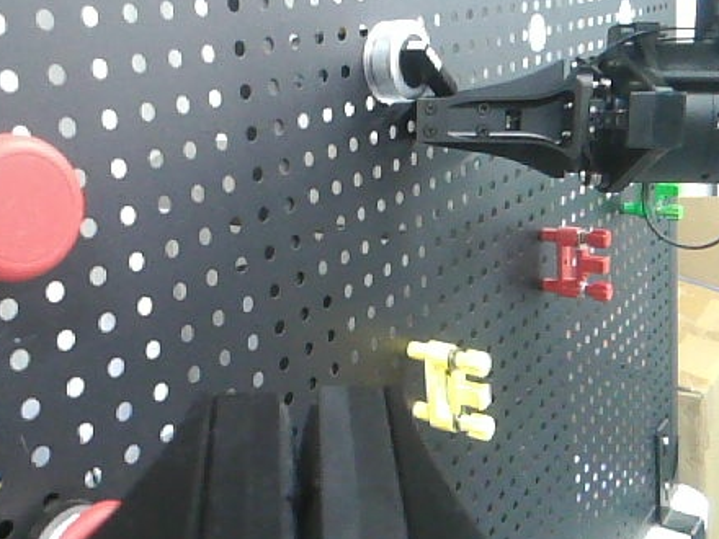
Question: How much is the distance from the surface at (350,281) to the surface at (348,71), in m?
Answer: Approximately 0.093 metres

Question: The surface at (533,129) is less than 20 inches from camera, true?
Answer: Yep

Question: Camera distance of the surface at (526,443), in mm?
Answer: Approximately 525 millimetres

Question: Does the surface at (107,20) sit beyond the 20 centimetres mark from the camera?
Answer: Yep

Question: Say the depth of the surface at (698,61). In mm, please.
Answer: Approximately 355 millimetres

